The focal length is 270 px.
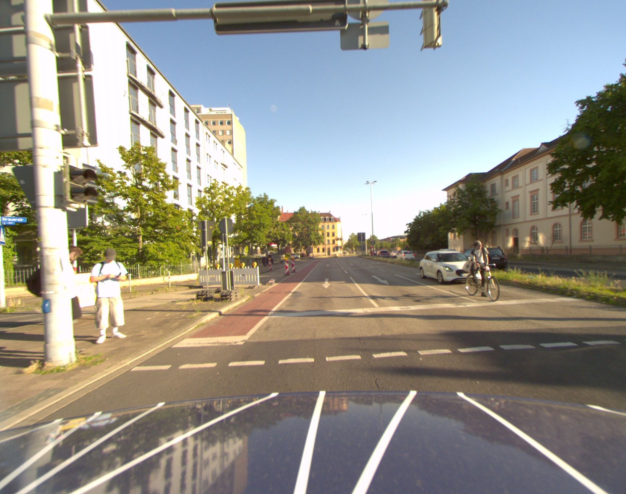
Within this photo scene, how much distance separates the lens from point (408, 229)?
7391cm

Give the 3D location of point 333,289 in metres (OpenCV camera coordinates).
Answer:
(0.97, 2.10, 12.89)

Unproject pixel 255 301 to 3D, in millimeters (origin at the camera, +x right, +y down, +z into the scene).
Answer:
(-2256, 2140, 10510)

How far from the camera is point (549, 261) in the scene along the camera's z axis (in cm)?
2485

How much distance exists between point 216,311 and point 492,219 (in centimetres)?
4190

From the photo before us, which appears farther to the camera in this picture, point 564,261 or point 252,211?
point 252,211

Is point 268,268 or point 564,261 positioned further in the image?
point 268,268

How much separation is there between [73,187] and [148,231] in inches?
586

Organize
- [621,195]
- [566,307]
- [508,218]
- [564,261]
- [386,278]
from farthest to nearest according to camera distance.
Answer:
[508,218] → [564,261] → [621,195] → [386,278] → [566,307]

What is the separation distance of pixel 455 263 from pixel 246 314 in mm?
9261

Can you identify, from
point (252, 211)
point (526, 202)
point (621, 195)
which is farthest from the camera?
point (526, 202)

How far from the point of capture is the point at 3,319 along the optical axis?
9.50m

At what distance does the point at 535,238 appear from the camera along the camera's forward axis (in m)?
34.1

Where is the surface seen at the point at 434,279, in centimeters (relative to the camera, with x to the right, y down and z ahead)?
(585, 160, 1265)

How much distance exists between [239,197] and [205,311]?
2456 centimetres

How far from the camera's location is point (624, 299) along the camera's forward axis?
6502mm

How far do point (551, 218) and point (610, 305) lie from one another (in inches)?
1290

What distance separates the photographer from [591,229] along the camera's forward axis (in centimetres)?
2624

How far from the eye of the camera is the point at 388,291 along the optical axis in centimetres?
1106

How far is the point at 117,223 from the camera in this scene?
1623cm

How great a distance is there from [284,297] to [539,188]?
38175 mm

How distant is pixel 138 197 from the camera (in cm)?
1512

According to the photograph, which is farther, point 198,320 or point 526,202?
point 526,202
